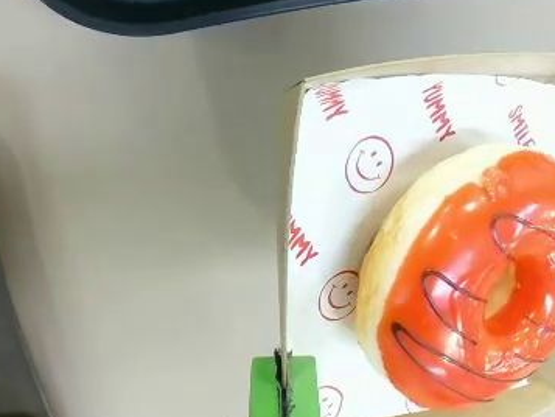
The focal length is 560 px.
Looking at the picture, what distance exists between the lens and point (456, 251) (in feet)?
0.48

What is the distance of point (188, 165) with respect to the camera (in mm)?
340

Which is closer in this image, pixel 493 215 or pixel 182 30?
pixel 493 215

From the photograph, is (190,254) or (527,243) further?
(190,254)

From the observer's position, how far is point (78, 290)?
0.35m

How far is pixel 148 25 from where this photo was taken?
30.4 centimetres

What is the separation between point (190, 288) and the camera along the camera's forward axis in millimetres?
363

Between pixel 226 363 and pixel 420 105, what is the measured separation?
0.28 m

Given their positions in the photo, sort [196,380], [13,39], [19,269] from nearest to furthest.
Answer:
[13,39] → [19,269] → [196,380]

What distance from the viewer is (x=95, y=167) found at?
1.089ft

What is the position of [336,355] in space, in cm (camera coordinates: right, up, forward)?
(1.9, -4.7, 17.4)

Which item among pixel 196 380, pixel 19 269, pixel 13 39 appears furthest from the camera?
pixel 196 380

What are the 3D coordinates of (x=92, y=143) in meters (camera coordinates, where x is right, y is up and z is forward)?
(-0.112, 0.039, 0.328)

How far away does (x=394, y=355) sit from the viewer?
0.513 ft

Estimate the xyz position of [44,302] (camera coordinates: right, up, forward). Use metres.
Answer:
(-0.156, -0.062, 0.351)

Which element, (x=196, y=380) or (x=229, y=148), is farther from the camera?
(x=196, y=380)

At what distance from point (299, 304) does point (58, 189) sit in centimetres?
22.6

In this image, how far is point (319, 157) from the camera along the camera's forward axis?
14.6 centimetres

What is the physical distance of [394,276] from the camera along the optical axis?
0.495ft

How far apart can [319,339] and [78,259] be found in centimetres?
22.7

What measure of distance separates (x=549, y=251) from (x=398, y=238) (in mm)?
51

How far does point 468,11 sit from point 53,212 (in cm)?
29.4

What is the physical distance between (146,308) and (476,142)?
0.862ft
